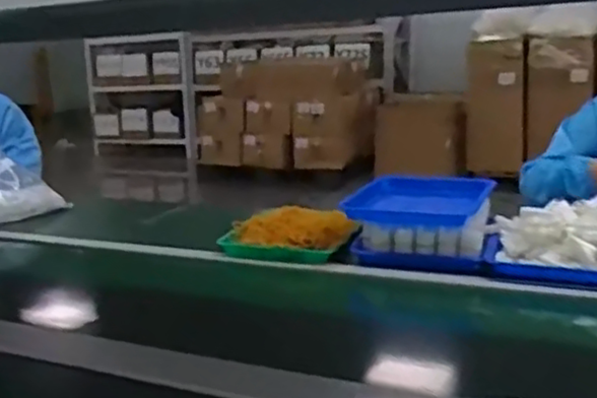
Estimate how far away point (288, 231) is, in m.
1.390
